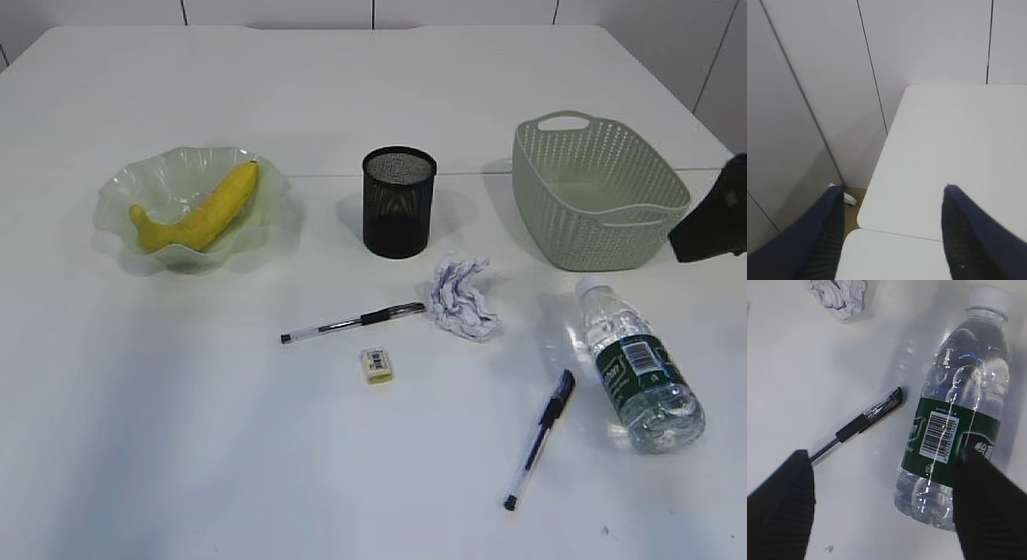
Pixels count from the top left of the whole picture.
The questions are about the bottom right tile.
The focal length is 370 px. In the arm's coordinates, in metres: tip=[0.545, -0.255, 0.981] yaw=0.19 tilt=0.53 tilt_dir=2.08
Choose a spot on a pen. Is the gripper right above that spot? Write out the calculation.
Pen: at (857, 426)
Where the gripper would land: (914, 431)
Gap right in the image ≈ -0.051 m
Gap up in the image ≈ 0.003 m
Image right, in the arm's axes = (cos(yaw), sin(yaw)) = (cos(0.19), sin(0.19)) = (0.982, 0.189)
Image up, in the arm's axes = (-sin(yaw), cos(yaw)) = (-0.189, 0.982)
Move = gap right × image right + gap up × image up = -0.051 × (0.982, 0.189) + 0.003 × (-0.189, 0.982) = (-0.051, -0.007) m
Target = tip + move = (0.545, -0.255) + (-0.051, -0.007) = (0.494, -0.262) m
Distance to move = √((-0.051)² + (-0.007)²) = 0.051 m
Lined up (within 0.02 m)? 0.051 ≥ 0.02, so no
